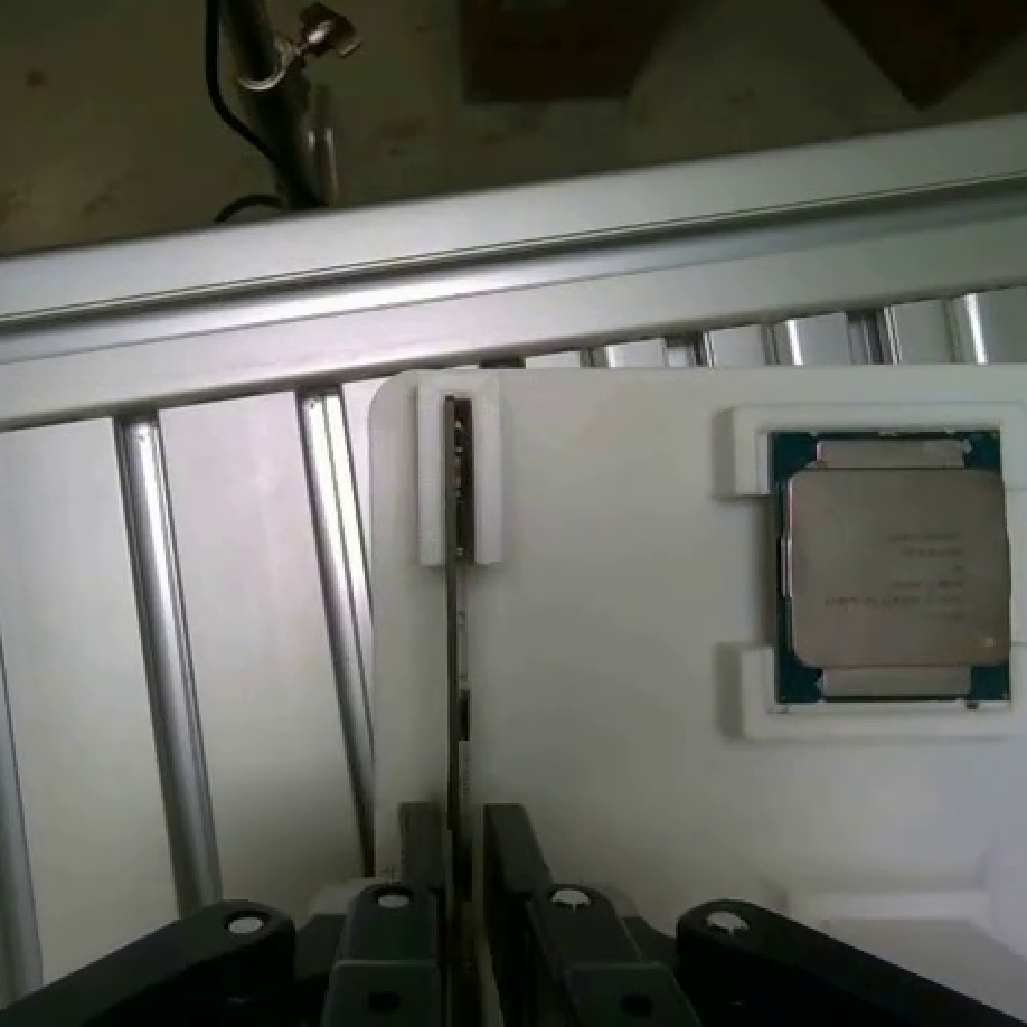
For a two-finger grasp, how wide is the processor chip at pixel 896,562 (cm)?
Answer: 4.3 cm.
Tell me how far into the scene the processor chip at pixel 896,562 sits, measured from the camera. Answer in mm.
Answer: 167 mm.
